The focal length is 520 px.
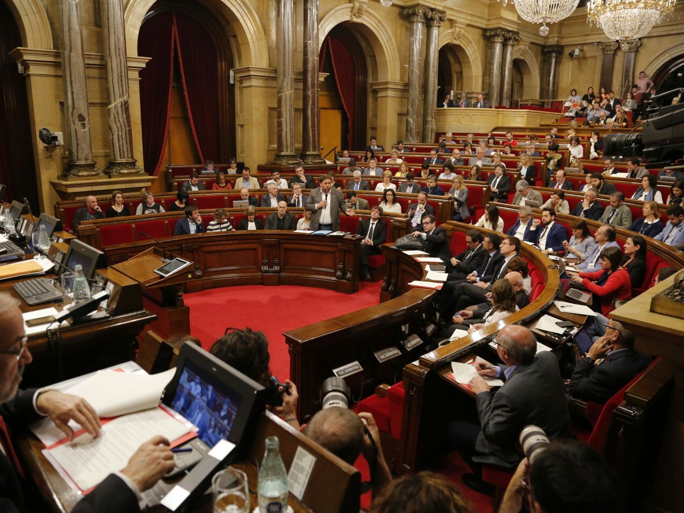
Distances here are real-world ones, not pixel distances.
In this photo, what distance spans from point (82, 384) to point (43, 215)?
10.4 feet

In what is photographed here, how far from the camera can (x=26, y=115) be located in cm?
893

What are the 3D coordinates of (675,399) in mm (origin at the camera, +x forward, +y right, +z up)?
(2140, 1352, -580)

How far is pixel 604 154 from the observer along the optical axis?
11.1ft

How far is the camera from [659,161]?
2.70 m

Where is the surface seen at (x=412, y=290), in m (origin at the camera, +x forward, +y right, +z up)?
(4.27, 0.58, -0.28)

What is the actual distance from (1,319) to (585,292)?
14.9 feet

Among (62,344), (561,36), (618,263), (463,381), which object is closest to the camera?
(62,344)

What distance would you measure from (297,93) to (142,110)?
11.2 ft

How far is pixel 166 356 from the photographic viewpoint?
6.13 ft

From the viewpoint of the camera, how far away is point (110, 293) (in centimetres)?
248

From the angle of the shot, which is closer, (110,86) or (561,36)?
(110,86)

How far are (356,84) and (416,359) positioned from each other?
12.4 metres

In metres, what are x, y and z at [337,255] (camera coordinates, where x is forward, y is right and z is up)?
(6.45, -0.05, 0.01)

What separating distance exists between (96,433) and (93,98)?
8674mm

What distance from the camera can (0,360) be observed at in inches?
46.9

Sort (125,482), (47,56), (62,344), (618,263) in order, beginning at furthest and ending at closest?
1. (47,56)
2. (618,263)
3. (62,344)
4. (125,482)

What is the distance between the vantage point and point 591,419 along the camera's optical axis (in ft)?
8.96

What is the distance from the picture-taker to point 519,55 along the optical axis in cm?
1921

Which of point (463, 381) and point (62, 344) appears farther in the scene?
point (463, 381)

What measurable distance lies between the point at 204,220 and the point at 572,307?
199 inches

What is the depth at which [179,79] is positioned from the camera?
37.6ft
